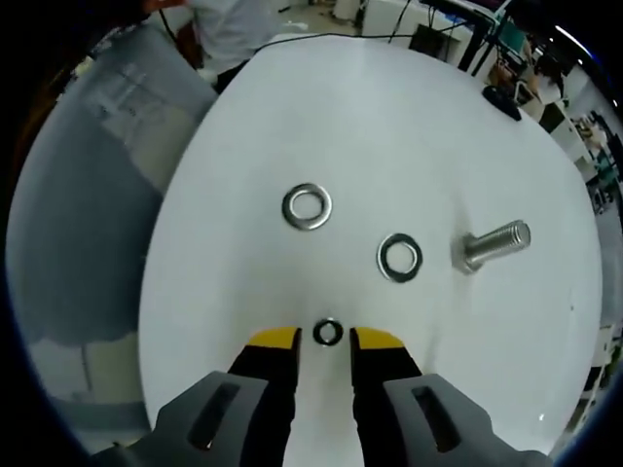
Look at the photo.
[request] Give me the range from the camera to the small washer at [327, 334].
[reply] Approx. 12 cm
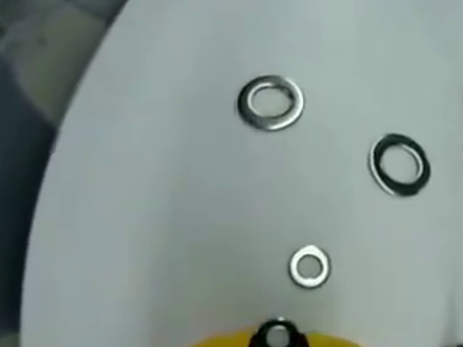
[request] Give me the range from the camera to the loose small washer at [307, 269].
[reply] Approx. 13 cm
